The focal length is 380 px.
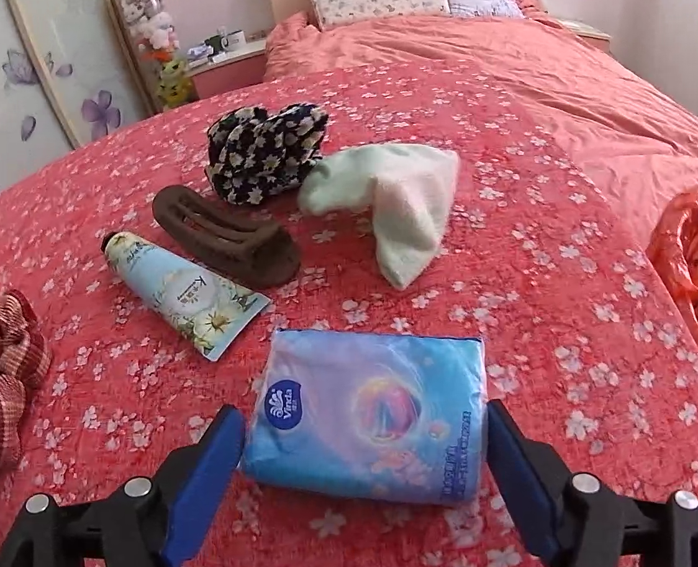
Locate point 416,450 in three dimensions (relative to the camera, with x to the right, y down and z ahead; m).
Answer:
(0.018, 0.044, 0.094)

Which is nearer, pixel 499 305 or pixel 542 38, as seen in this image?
pixel 499 305

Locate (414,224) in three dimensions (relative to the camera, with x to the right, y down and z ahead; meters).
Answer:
(0.026, -0.024, 0.152)

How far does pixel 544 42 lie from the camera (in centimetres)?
121.6

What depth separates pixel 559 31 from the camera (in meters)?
1.326

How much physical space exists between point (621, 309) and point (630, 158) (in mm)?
723

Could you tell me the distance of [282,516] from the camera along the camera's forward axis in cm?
10.6

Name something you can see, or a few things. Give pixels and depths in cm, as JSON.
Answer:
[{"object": "hand cream tube", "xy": [177, 290], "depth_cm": 16.0}, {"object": "blue tissue pack", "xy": [371, 413], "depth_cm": 10.1}]

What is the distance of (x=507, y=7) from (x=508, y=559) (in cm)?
220.3

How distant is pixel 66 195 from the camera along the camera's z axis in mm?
293

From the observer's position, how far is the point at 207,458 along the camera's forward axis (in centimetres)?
8.4

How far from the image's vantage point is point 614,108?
795mm

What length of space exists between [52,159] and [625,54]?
345.3 cm

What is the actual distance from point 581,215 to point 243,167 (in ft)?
0.588

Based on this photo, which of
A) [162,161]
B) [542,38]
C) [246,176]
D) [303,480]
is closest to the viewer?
[303,480]

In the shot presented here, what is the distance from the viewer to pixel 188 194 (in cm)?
20.8

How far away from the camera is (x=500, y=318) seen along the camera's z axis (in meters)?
0.144

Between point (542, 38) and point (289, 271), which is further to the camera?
point (542, 38)
